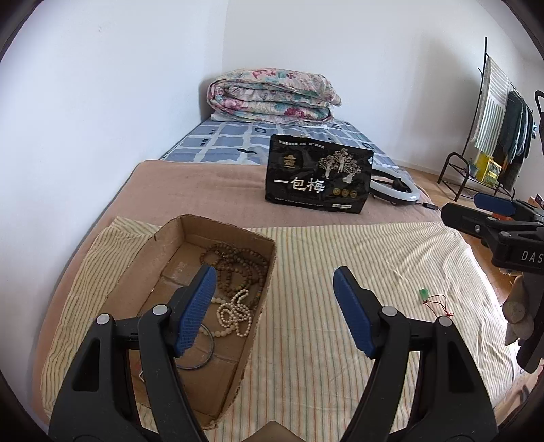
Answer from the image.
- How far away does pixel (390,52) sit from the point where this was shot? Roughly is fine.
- Approximately 113 cm
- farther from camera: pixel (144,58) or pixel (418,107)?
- Pixel (418,107)
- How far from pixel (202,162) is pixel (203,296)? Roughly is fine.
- Approximately 62 cm
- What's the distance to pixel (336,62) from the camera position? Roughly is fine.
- Approximately 125 cm
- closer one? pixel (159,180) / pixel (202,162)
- Pixel (159,180)
